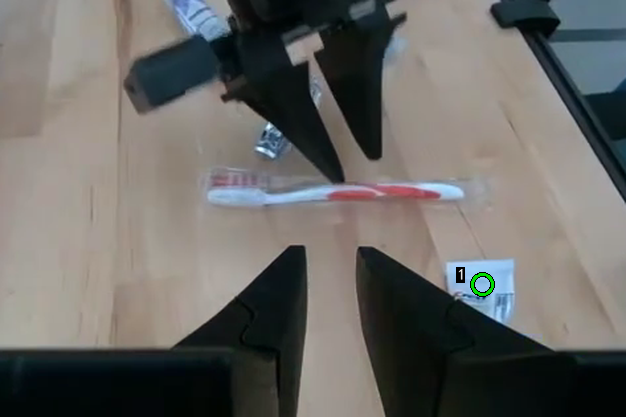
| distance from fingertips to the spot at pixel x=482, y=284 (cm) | 16.2 |
